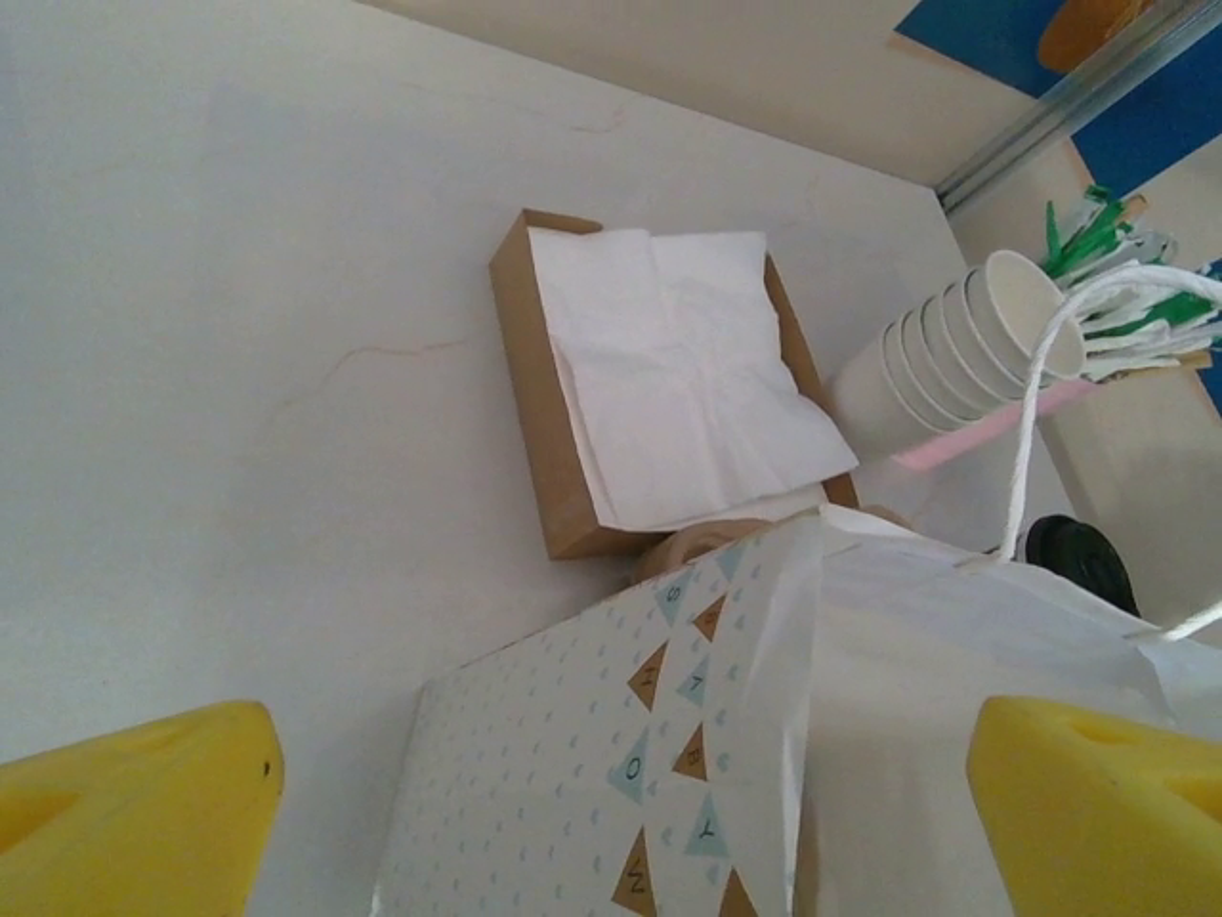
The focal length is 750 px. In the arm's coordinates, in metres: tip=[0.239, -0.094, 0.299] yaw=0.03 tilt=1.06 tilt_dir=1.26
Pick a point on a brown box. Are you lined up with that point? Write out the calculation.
Brown box: pixel (575, 533)
Going straight down, the gripper lands at: (279, 838)
Offset right in the image ≈ 0.115 m
Offset up in the image ≈ 0.148 m
Image right, in the arm's axes = (cos(yaw), sin(yaw)) = (cos(0.03), sin(0.03)) = (1.000, 0.030)
Image up, in the arm's axes = (-sin(yaw), cos(yaw)) = (-0.030, 1.000)
Move = offset right × image right + offset up × image up = 0.115 × (1.000, 0.030) + 0.148 × (-0.030, 1.000) = (0.111, 0.151) m
Goal = tip + move = (0.239, -0.094) + (0.111, 0.151) = (0.350, 0.057) m
Length of the move = √(0.111² + 0.151²) = 0.187 m
Lined up (within 0.02 m)? 0.187 ≥ 0.02, so no
